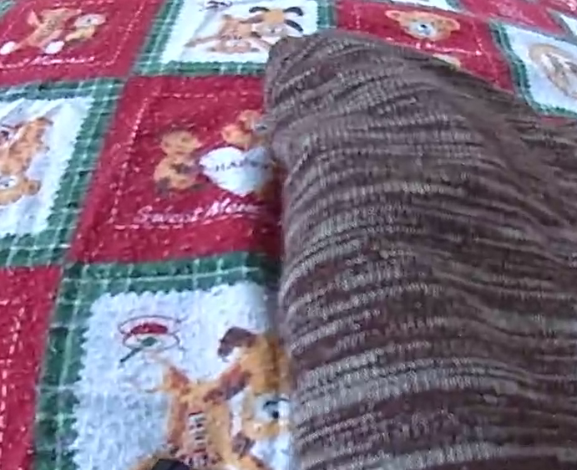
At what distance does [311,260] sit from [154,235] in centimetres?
5.9

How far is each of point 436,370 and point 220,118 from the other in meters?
0.136

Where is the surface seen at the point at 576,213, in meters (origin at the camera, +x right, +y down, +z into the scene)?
(0.098, -0.010, 0.157)

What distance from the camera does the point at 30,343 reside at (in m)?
0.128

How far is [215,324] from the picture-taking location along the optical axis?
0.137 metres

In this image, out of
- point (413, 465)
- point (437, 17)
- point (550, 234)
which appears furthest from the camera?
point (437, 17)

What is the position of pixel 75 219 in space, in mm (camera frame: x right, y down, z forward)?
(-70, -7, 158)

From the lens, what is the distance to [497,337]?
0.108 metres

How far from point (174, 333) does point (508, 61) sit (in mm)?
244

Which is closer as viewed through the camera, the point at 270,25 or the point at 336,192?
the point at 336,192

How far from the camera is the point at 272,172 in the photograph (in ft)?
0.587

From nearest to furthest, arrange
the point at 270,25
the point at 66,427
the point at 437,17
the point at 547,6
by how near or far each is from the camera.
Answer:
the point at 66,427, the point at 270,25, the point at 437,17, the point at 547,6

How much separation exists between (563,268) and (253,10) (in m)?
0.215

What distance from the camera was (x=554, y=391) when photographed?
106 millimetres

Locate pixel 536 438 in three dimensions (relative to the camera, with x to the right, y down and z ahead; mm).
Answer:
(51, 42, 91)

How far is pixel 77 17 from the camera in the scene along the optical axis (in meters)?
0.249

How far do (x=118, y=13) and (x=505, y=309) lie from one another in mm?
246

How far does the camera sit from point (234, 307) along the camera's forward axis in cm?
14.1

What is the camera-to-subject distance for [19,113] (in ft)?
0.629

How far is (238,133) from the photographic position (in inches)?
7.54

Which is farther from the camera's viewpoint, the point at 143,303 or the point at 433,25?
the point at 433,25

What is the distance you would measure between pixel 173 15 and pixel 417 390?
23.6cm
